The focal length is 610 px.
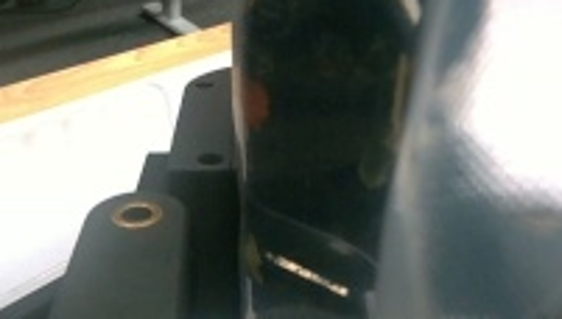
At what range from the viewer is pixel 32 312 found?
0.068 meters

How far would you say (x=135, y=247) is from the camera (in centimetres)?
7.0

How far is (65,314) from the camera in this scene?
60 mm

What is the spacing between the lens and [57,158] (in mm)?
345

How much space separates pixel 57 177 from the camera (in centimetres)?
33.1

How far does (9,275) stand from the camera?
0.895 ft

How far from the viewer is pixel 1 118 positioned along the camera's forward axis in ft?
1.242

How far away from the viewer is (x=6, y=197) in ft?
1.034
